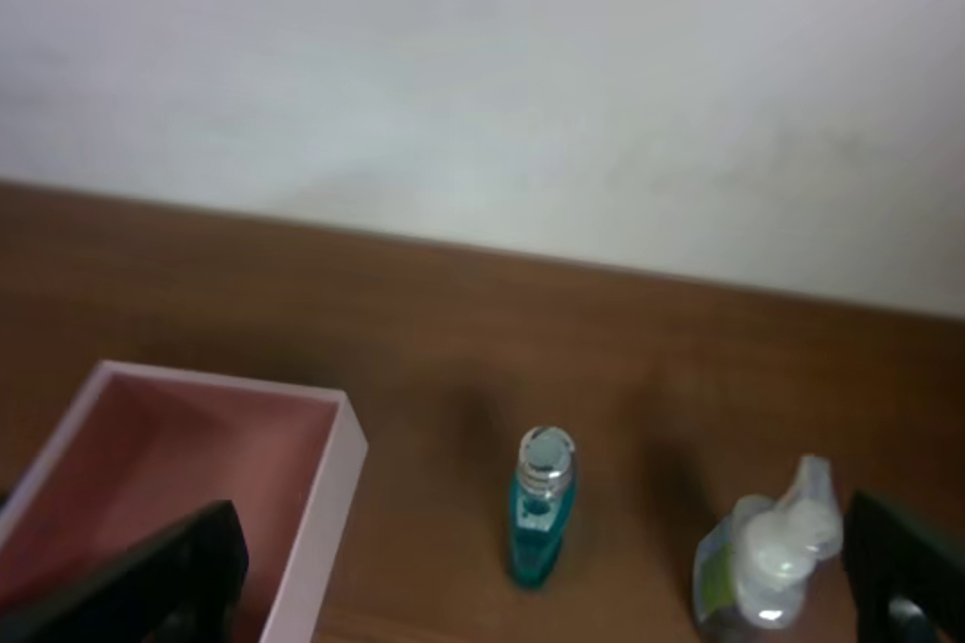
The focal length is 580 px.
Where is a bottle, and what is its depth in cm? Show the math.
Position in the image: (541, 498)
Edge pixels: (511, 501), (568, 512)
Span in pixels = sqrt((568 - 511)^2 + (512 - 501)^2) = 58 px
Real span: about 3.6 cm
Distance from the camera = focal length * real span / span in pixels = 580 * 3.6 / 58 = 36.0 cm
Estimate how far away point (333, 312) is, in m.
0.59
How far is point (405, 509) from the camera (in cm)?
47.3
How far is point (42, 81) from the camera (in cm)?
57.7
